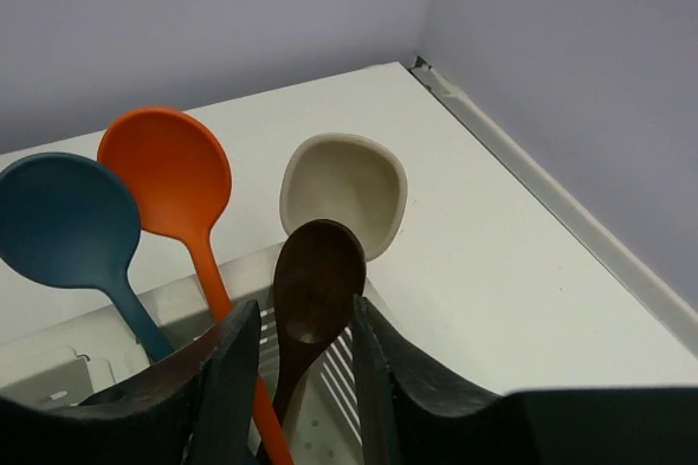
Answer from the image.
If this photo were flipped horizontally, left to right, would the blue spoon located at (60,220) be on the right or left side of the beige spoon located at (343,186)?
Right
If the beige spoon located at (343,186) drifted to the left in the image, would it gain clearance from the orange spoon located at (167,175)?
No
Which of the brown spoon located at (317,279) or the beige spoon located at (343,186) would a wiper moving upward from the image's bottom border reach sooner?
The brown spoon
Camera's-eye view: which sideways move, right or left, would carry the gripper clear of the orange spoon located at (167,175)?
Right
Which side of the blue spoon located at (60,220) is its near side to the gripper, left or right, as the camera sees it?
Right
Working up from the photo's lower edge, would the brown spoon located at (317,279) be met sooner than the beige spoon located at (343,186)?
Yes
